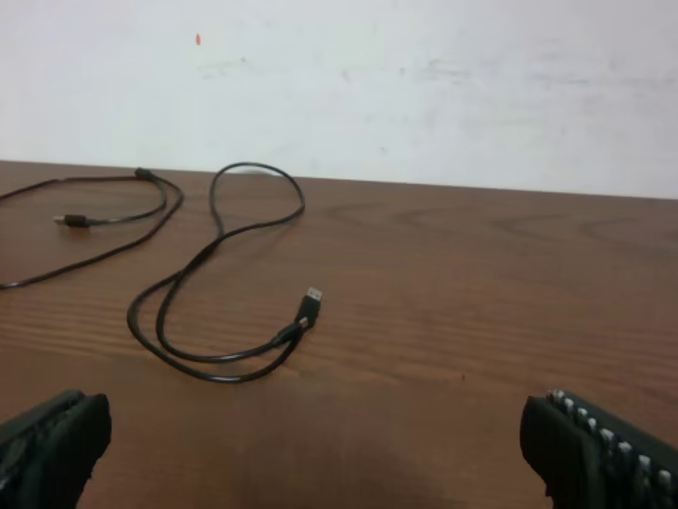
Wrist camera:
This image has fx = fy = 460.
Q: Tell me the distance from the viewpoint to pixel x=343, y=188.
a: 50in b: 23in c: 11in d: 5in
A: b
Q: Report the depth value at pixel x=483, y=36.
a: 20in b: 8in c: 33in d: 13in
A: a
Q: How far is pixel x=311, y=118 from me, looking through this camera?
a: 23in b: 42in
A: a
